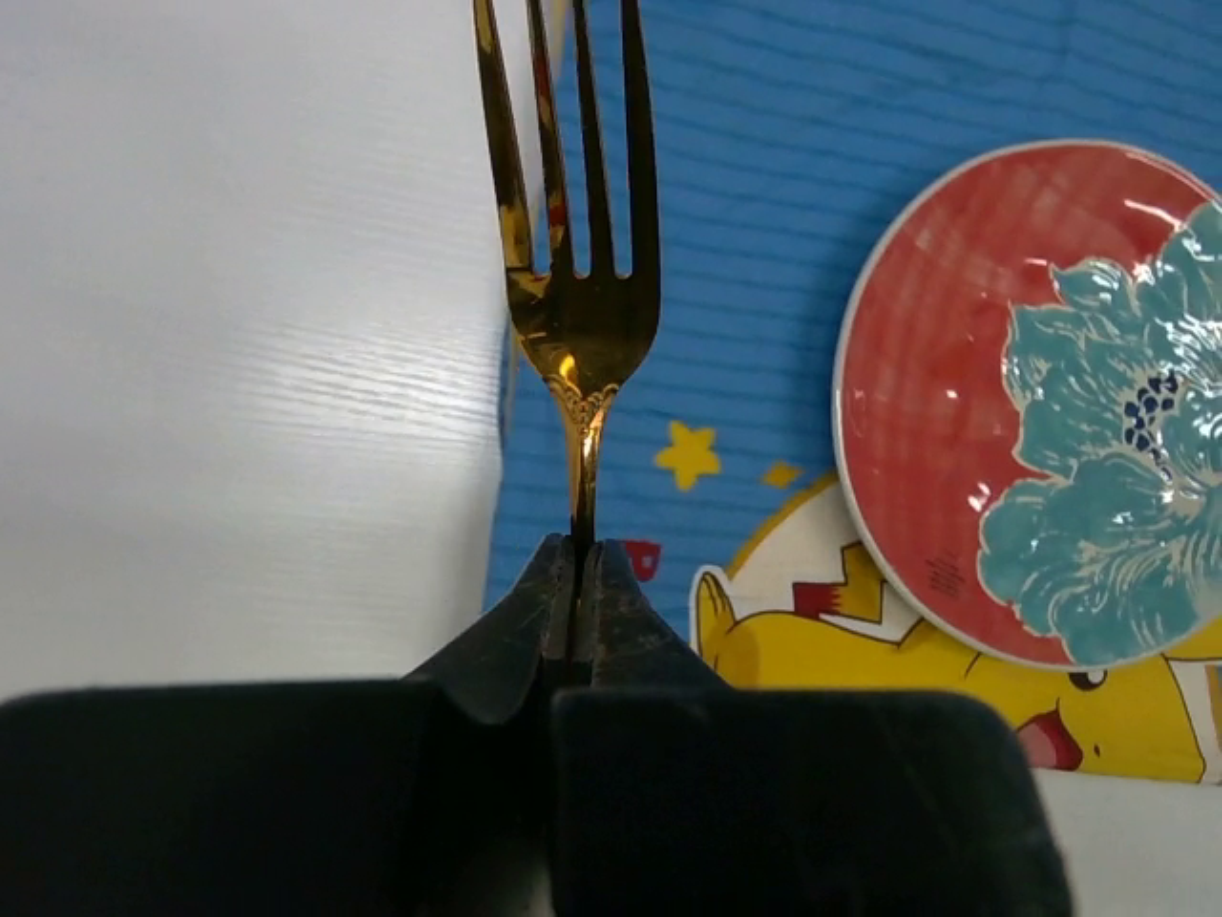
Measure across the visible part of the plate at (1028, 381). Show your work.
Physical size ≈ 20.7 cm
Edges: (1027, 146), (1027, 661)
Size in pixels = 661 − 146 = 515 px
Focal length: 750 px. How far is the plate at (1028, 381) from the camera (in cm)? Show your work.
Depth = focal length × physical size / size in pixels = 750 × 20.7 / 515 = 30.1 cm
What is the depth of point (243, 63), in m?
0.28
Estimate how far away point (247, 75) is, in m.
0.28
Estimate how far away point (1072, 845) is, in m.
0.33
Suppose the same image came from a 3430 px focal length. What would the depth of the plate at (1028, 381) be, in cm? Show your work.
Depth = focal length × physical size / size in pixels = 3430 × 20.7 / 515 = 137.9 cm
